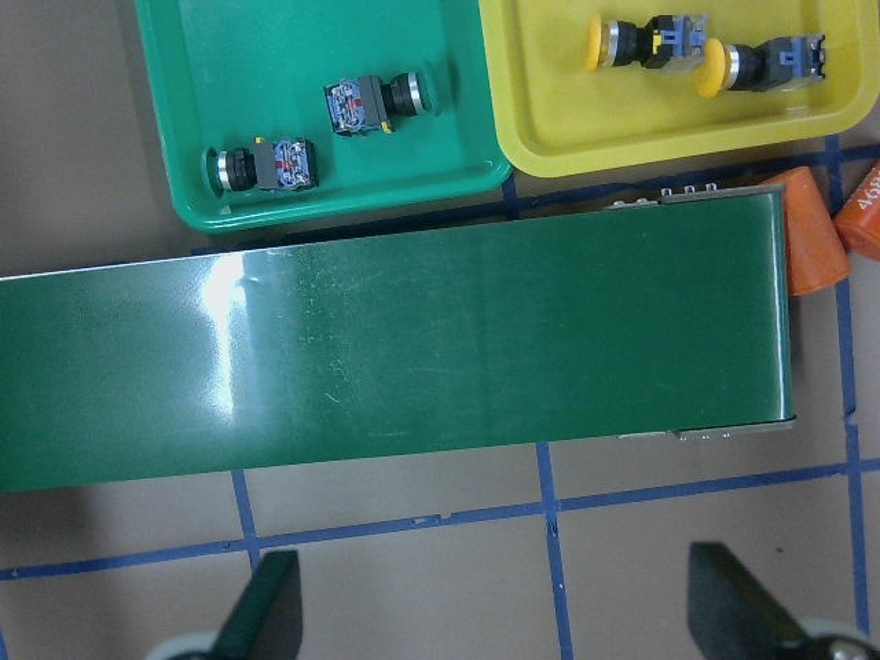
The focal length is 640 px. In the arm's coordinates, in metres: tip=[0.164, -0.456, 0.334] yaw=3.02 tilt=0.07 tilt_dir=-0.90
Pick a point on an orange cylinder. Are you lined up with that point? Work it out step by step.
Orange cylinder: pixel (814, 248)
Where the gripper would land: (481, 390)
Gap right in the image ≈ 0.233 m
Gap up in the image ≈ 0.091 m
Image right, in the arm's axes = (cos(yaw), sin(yaw)) = (cos(3.02), sin(3.02)) = (-0.993, 0.121)
Image up, in the arm's axes = (-sin(yaw), cos(yaw)) = (-0.121, -0.993)
Move = gap right × image right + gap up × image up = 0.233 × (-0.993, 0.121) + 0.091 × (-0.121, -0.993) = (-0.242, -0.062) m
Goal = tip + move = (0.164, -0.456) + (-0.242, -0.062) = (-0.078, -0.518) m
Distance to move = √((-0.242)² + (-0.062)²) = 0.250 m
Lined up (within 0.02 m)? 0.250 ≥ 0.02, so no
